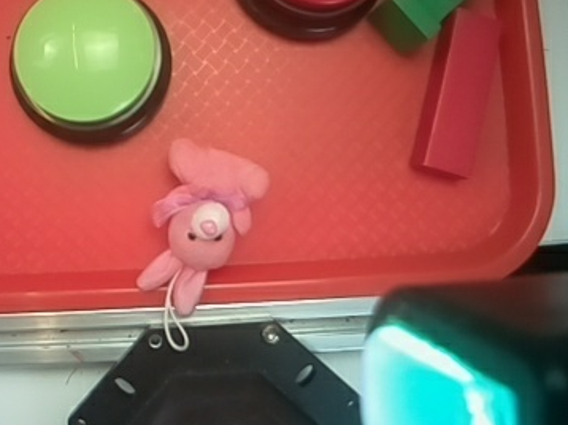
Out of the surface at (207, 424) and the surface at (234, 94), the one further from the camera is the surface at (234, 94).
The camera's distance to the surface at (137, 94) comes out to 0.249 m.
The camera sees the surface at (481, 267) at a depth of 0.310 m.
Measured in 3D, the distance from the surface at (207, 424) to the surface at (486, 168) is 0.213 m.
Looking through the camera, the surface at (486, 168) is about 0.322 m away.
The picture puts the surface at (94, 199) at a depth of 0.274 m.
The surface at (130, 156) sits 0.278 m from the camera.
